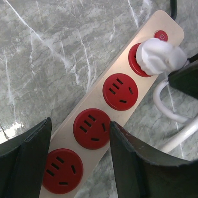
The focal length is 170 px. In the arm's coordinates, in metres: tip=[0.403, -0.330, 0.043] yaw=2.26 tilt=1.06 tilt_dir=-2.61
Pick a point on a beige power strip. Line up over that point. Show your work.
Beige power strip: pixel (94, 100)
Spot straight below the gripper: (80, 123)
Offset right in the image ≈ 0.013 m
Offset up in the image ≈ 0.022 m
Image right, in the arm's axes = (cos(yaw), sin(yaw)) = (cos(2.26), sin(2.26)) = (-0.636, 0.772)
Image up, in the arm's axes = (-sin(yaw), cos(yaw)) = (-0.772, -0.636)
Move = offset right × image right + offset up × image up = 0.013 × (-0.636, 0.772) + 0.022 × (-0.772, -0.636) = (-0.025, -0.004) m
Goal = tip + move = (0.403, -0.330) + (-0.025, -0.004) = (0.378, -0.334) m
Distance to move = √((-0.025)² + (-0.004)²) = 0.025 m
Already lined up (within 0.02 m)? 0.025 ≥ 0.02, so no
